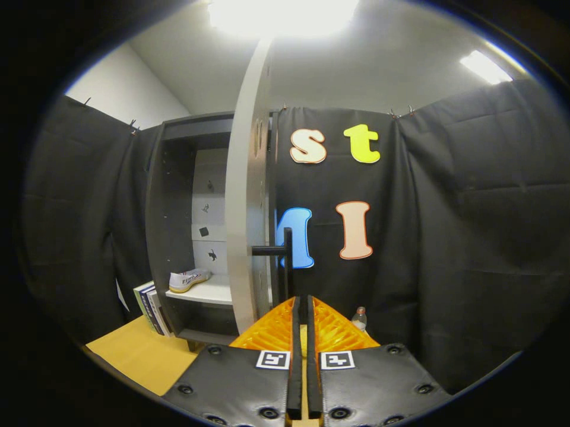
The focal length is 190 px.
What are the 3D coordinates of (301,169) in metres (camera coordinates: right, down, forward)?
(0.017, -0.055, 0.207)

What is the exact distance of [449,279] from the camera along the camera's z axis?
13.5 cm

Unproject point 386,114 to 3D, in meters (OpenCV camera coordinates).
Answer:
(0.128, -0.152, 0.199)

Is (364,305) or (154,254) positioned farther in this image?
(364,305)

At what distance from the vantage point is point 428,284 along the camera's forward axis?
153mm

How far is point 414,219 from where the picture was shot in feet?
0.576

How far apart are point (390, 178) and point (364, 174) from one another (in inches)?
1.21

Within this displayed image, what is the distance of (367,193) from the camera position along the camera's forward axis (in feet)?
0.639

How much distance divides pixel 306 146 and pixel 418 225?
160 millimetres

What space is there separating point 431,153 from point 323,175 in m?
0.129

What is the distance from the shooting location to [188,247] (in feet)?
0.551

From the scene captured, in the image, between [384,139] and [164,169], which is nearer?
[164,169]

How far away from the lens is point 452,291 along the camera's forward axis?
128 mm

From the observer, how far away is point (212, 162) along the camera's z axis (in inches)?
7.10

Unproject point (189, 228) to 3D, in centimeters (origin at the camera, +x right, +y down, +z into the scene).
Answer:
(-9.4, 1.6, 17.4)

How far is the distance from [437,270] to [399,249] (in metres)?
0.053

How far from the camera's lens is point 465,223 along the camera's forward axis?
5.08 inches

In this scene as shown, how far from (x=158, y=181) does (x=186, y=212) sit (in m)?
0.052

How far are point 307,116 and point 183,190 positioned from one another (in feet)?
0.558

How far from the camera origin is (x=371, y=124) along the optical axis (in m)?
0.200
